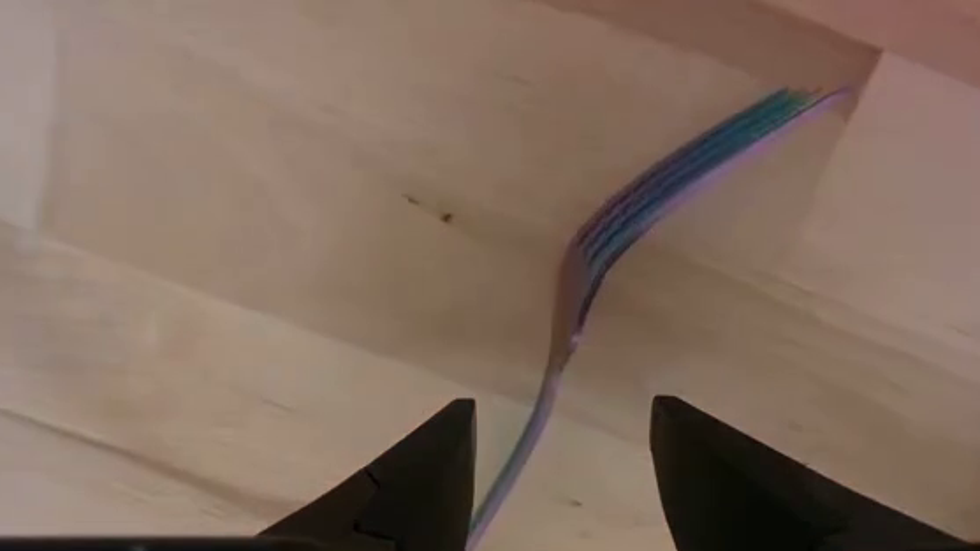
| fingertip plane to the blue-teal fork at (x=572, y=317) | 0.017 m |
